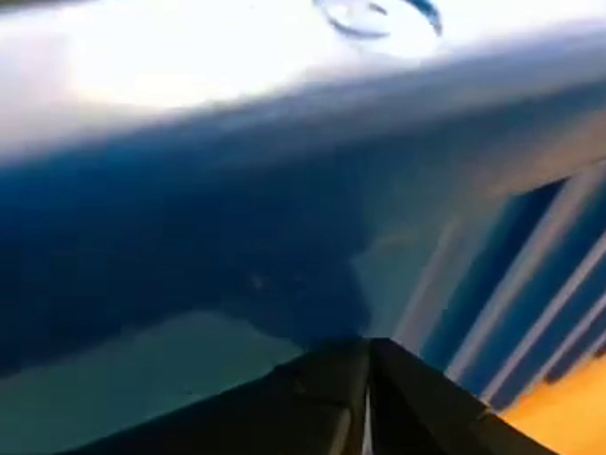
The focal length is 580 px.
Operator: From this vantage point, how far off is the spot at (354, 390)? In centimeters, please. Return JSON.
Robot: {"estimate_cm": 7.9}
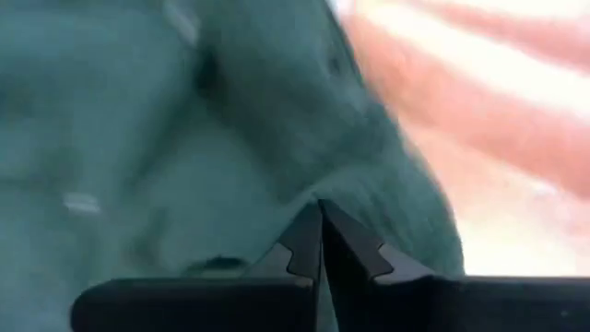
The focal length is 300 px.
Operator: From this vantage point, how far off is the spot at (443, 122)? In centimeters, please. Return JSON.
Robot: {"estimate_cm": 13.6}
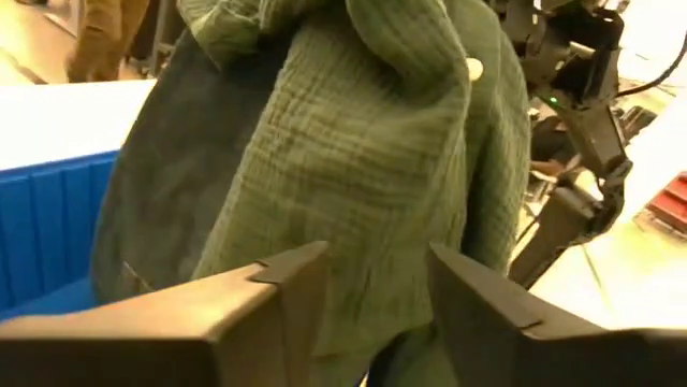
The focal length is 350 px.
Operator: From this vantage point, how far off is the spot at (450, 309)? In centimeters, please. Return JSON.
Robot: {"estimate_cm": 8.5}
